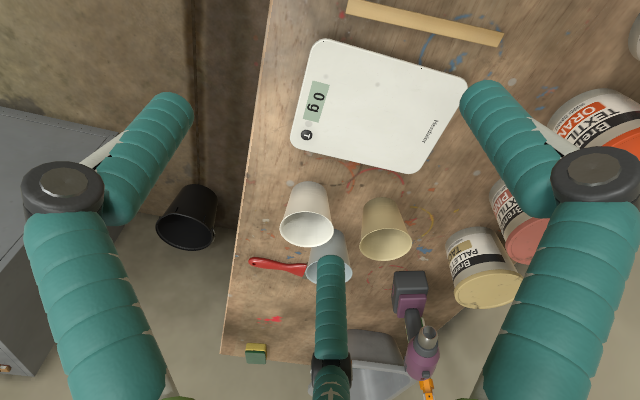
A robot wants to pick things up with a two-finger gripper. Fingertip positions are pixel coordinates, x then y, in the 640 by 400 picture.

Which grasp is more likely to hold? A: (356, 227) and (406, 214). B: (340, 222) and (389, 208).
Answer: A

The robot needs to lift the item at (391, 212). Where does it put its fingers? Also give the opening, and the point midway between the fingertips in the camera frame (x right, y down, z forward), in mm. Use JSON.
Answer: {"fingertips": [[356, 221], [408, 216]], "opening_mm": 89, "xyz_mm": [107, 32, 572]}

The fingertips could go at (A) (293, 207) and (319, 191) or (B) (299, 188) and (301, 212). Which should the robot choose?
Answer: B

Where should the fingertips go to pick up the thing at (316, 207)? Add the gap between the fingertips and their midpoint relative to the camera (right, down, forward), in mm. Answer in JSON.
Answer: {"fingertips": [[280, 206], [333, 201]], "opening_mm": 89, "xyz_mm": [-22, 6, 550]}

